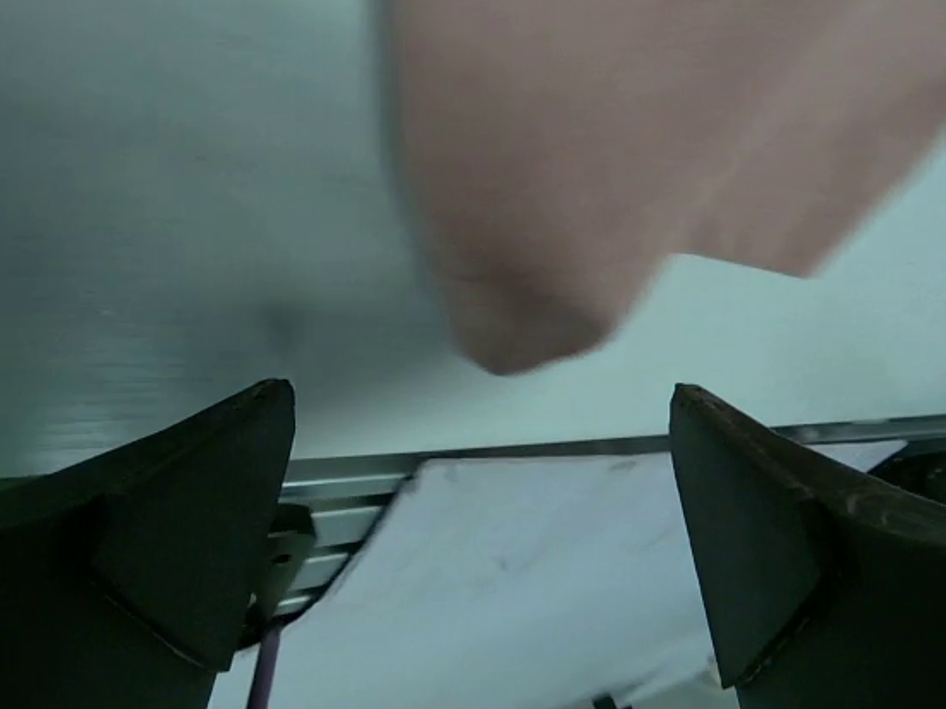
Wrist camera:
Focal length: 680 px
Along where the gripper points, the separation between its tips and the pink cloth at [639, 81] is 46 mm.
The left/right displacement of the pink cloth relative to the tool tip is 34 mm to the right.
